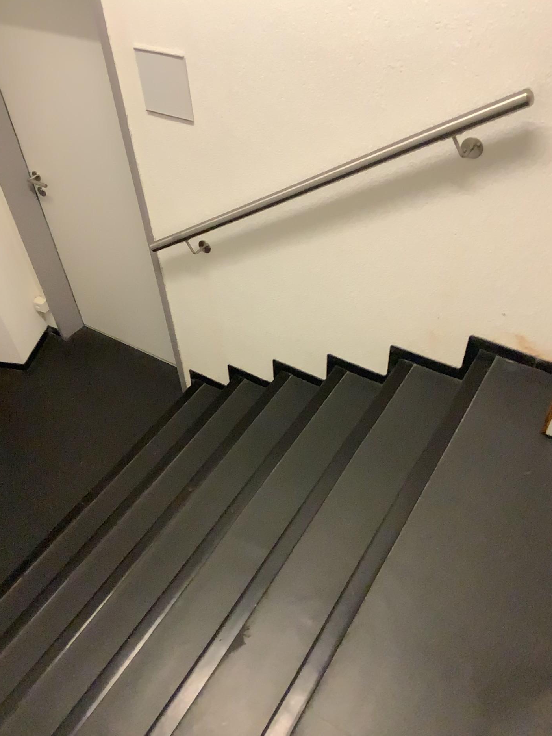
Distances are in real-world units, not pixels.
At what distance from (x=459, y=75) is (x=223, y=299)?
141cm

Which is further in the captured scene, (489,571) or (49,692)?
(49,692)

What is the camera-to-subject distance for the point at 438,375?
2.26 m

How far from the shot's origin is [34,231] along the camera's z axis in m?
3.30

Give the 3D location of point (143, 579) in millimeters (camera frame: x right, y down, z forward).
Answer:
(-450, 720, 2137)

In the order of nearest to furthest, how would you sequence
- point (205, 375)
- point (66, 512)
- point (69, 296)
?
point (66, 512) → point (205, 375) → point (69, 296)

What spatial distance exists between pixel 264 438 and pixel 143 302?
3.88ft

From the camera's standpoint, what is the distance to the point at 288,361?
271 centimetres

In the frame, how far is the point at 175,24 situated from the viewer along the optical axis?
6.37 ft

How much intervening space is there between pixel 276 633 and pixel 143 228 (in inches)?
69.0

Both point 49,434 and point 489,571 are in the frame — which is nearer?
point 489,571

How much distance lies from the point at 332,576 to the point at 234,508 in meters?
0.52

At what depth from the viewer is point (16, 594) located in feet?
7.88

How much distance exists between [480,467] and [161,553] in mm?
1132

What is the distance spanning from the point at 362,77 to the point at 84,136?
148cm

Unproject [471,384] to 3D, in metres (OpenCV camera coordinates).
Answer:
(0.64, 0.06, 2.05)

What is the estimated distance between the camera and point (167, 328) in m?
3.13

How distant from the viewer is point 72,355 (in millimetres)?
3689

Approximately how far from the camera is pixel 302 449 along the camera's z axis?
231cm

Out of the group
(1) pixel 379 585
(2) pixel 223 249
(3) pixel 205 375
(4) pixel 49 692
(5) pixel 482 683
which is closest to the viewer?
(5) pixel 482 683

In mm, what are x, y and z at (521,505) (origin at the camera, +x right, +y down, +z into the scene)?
(652, 366, 1673)

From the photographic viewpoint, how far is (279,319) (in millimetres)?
2586

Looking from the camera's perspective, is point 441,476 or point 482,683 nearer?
point 482,683
